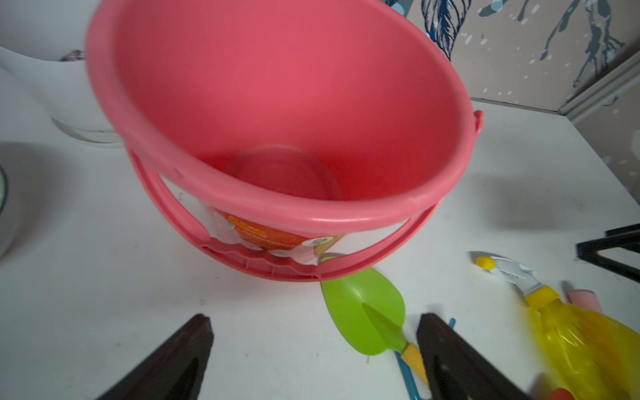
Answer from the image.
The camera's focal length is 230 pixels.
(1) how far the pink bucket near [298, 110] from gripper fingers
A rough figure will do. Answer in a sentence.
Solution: From the fingertips, the distance to the pink bucket comes to 22 cm.
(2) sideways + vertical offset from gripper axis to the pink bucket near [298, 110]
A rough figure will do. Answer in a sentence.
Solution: The in-plane displacement from the gripper axis to the pink bucket near [298, 110] amounts to 2 cm left and 5 cm up.
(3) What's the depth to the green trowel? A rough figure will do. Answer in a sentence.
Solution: The image puts the green trowel at a depth of 25 cm.
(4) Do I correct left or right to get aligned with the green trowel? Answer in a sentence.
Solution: Measured against the claw, the green trowel lies right.
